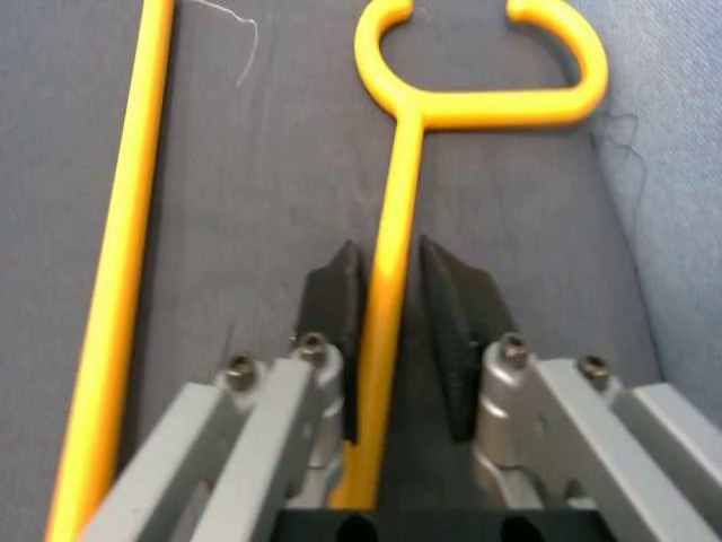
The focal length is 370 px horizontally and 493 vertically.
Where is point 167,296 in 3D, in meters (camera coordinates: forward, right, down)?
(0.149, -0.078, 0.007)

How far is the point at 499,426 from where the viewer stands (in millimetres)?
90

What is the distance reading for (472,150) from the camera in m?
0.169

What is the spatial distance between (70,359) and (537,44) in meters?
0.247

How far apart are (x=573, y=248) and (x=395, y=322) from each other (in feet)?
0.313

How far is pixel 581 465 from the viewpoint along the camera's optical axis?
2.60 inches

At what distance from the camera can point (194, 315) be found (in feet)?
0.485

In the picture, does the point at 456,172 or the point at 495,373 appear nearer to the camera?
the point at 495,373

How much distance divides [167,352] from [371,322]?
7.9 centimetres

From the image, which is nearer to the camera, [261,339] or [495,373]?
[495,373]

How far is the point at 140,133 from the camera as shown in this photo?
15.7 cm

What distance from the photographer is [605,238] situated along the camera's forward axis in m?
0.171

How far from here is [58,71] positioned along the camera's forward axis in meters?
0.170

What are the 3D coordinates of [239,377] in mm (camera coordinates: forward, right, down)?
(84, -27, 18)

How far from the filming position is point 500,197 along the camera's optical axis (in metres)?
0.166

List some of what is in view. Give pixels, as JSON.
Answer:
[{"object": "yellow hanger", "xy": [403, 203]}]

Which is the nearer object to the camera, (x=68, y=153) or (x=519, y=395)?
(x=519, y=395)

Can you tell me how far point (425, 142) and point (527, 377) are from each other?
10.6cm
